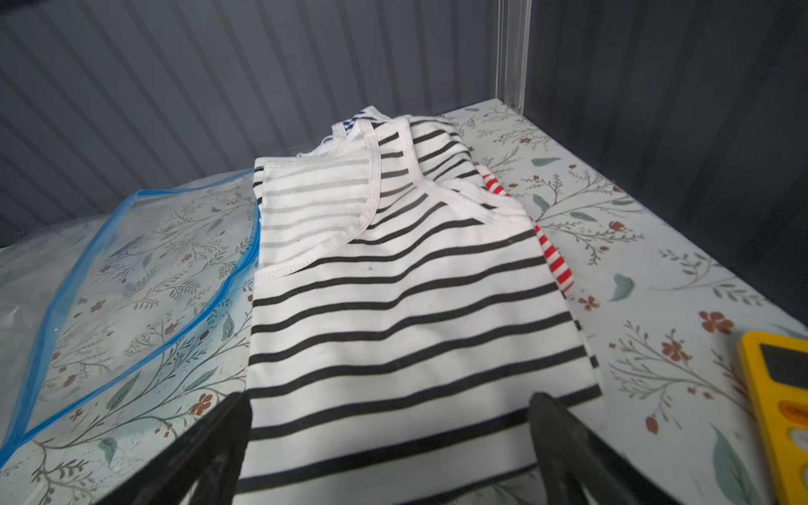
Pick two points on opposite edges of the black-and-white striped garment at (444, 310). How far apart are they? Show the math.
Physical span ≈ 18.9 cm
Edges: (253, 310), (568, 310)
Span in pixels = 568 − 253 = 315 px
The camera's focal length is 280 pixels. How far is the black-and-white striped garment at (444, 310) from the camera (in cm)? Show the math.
Distance from the camera = focal length × physical span / span in pixels = 280 × 18.9 / 315 = 16.8 cm
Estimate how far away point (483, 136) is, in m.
0.41
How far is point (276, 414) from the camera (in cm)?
13.6
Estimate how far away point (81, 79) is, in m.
0.43
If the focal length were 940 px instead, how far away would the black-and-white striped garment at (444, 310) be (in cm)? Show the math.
Distance from the camera = focal length × physical span / span in pixels = 940 × 18.9 / 315 = 56.4 cm
